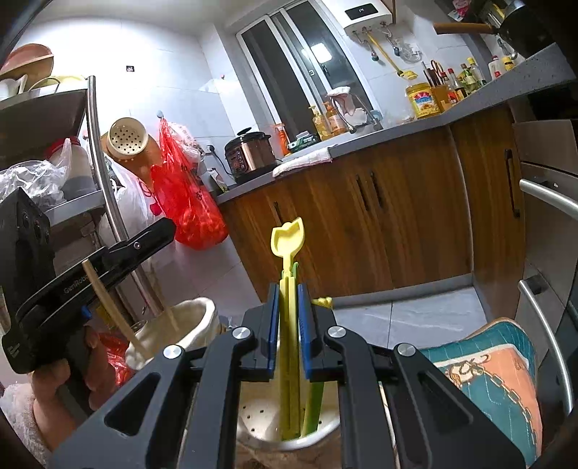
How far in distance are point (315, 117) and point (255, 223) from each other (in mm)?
857

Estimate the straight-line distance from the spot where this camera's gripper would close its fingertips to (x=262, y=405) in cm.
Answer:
14.5

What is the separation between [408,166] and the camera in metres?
0.74

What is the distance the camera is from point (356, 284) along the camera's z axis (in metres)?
1.03

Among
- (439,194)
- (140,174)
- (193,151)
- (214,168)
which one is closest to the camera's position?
(439,194)

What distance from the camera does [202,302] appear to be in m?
0.15

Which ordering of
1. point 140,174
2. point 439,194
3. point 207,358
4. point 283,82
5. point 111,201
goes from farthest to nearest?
1. point 283,82
2. point 140,174
3. point 439,194
4. point 111,201
5. point 207,358

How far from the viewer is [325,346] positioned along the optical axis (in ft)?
0.25

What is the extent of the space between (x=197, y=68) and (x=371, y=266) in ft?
5.80

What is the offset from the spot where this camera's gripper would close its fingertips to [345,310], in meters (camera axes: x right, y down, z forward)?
(0.316, 0.354, 0.980)

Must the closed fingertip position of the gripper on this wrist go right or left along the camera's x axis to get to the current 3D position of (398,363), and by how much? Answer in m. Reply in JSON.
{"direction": "right", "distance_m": 0.037}

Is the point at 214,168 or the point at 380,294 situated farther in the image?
the point at 214,168

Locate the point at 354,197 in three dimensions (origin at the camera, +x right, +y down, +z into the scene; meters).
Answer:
(0.281, -0.162, 0.881)

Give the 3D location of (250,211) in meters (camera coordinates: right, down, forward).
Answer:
(-0.183, -0.131, 1.120)

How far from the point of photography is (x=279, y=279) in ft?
3.97

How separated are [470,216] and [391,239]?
37.5 cm

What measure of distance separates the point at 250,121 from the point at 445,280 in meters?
1.51

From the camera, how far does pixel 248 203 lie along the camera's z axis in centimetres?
110.7

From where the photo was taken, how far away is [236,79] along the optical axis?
1297mm

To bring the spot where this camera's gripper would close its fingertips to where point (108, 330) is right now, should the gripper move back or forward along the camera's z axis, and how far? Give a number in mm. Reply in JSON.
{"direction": "forward", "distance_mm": 334}

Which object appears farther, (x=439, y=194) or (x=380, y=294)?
(x=380, y=294)

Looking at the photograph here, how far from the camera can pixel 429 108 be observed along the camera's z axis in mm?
845

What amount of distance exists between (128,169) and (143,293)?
639 mm

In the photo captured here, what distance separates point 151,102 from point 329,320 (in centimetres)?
134.4

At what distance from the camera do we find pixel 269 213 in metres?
1.08

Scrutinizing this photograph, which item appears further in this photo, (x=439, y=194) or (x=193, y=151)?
(x=193, y=151)

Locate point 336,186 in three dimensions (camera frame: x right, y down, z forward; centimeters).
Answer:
(20.9, -21.0, 89.3)
